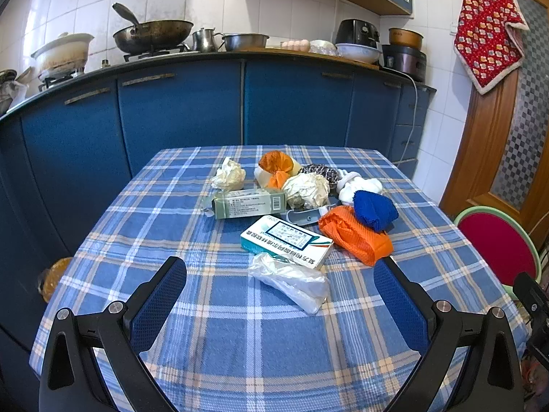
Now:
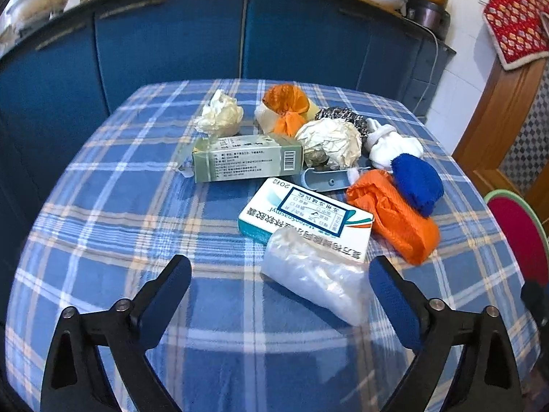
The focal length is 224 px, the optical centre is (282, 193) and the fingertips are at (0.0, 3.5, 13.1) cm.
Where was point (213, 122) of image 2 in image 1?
[225, 181]
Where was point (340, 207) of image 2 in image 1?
[308, 234]
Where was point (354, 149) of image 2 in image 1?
[322, 193]
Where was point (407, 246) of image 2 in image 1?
[363, 254]
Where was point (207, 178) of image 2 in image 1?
[223, 216]
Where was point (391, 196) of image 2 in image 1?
[348, 221]
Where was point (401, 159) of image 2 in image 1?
[356, 195]
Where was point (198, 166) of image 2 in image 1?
[217, 208]
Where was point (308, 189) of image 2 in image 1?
[289, 222]
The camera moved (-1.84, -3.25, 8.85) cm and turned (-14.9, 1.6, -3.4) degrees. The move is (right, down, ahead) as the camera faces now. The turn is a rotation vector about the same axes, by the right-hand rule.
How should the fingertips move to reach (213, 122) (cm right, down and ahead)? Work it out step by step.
Match in image 1: (225, 181)
Lens distortion: small
With the camera's turn undone = (225, 181) rotated by (14.9, -1.6, 3.4) degrees = (218, 116)
Parallax in y = 116 - 122 = -6 px, too small to triangulate
Depth ≈ 20.4 cm
Right of the camera ≈ -6.7 cm
Down from the camera ≈ -6.9 cm
Offset = (right, down, depth) - fingertips = (-6.7, -6.9, 20.4) - (0.0, 3.5, 13.1) = (-6.7, -10.4, 7.3) cm
Between the fingers? no
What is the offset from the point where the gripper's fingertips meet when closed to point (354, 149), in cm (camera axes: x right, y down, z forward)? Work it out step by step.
Match in image 1: (322, 193)
Lens distortion: small
With the camera's turn undone = (322, 193) rotated by (14.9, -1.6, 3.4) degrees = (318, 136)
Parallax in x = 318 - 354 = -36 px
Pixels from centre = 318 - 282 = 36 px
Depth = (focal length * move right - pixels from centre * move ahead) / parallax = (224 * (-1.84) - 36 * 8.85) / (-36) = (-412.16 - 318.6) / (-36) = -730.76 / (-36) = 20.3 cm
Right of the camera ≈ 6.9 cm
Down from the camera ≈ -4.2 cm
Offset = (right, down, depth) - fingertips = (6.9, -4.2, 20.3) - (0.0, 3.5, 13.1) = (6.9, -7.7, 7.2) cm
Between the fingers? no
